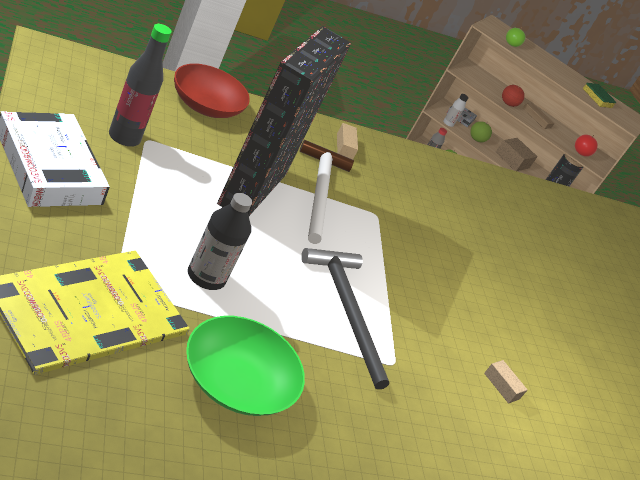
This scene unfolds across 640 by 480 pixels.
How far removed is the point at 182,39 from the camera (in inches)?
107.33

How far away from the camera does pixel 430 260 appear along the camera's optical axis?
1804mm

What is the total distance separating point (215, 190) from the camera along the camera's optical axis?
1687 mm

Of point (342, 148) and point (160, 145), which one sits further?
point (342, 148)

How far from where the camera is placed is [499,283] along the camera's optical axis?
6.048 feet

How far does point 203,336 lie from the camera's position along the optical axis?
137.7cm

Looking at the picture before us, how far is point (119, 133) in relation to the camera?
5.453 ft

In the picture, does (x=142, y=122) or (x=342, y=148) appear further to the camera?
(x=342, y=148)

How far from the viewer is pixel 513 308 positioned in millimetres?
1800

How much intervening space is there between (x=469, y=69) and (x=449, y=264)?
1.677 m

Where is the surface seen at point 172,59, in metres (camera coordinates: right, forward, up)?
(-0.444, 2.810, 0.543)

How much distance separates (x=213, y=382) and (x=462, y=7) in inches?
153.40

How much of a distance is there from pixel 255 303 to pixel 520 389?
0.474 meters

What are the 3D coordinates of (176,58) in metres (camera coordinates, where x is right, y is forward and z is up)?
(-0.423, 2.749, 0.534)

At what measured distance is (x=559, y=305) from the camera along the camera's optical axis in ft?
6.147

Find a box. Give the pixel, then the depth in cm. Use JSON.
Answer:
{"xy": [347, 141], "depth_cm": 194.2}

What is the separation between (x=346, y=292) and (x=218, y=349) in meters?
0.286
